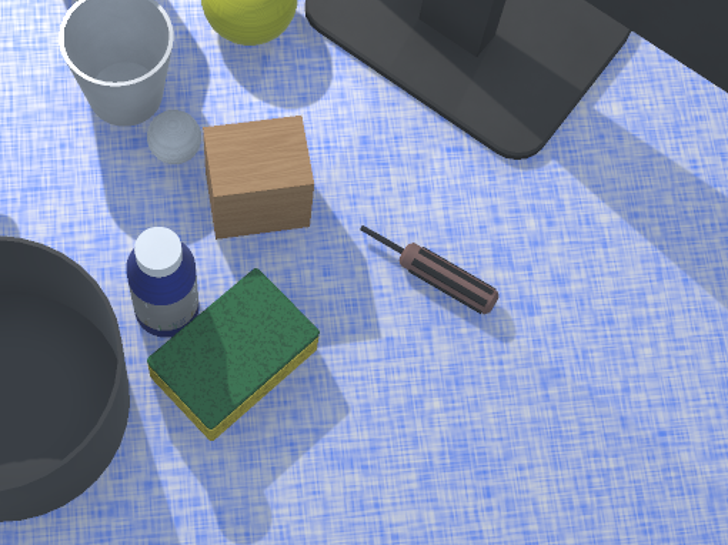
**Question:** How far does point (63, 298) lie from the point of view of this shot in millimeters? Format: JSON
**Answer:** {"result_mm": 982}

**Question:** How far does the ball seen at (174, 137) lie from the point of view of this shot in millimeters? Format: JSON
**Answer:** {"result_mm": 1011}

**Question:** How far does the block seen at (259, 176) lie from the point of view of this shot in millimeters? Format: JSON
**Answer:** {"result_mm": 965}

